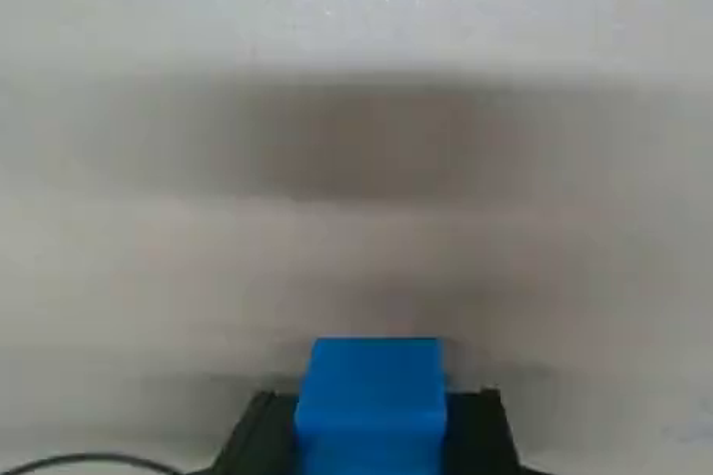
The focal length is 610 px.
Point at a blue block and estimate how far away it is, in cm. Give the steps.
Location: (372, 408)
Endpoints: (298, 434), (443, 434)
Size in the image = 443 - 298 = 145 px
Real size ~ 2.9 cm
Distance = focal length * real size / size in the image = 610 * 2.9 / 145 = 12.2 cm
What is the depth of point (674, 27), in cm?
14.5
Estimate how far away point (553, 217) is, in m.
0.16
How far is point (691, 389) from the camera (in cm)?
17.5
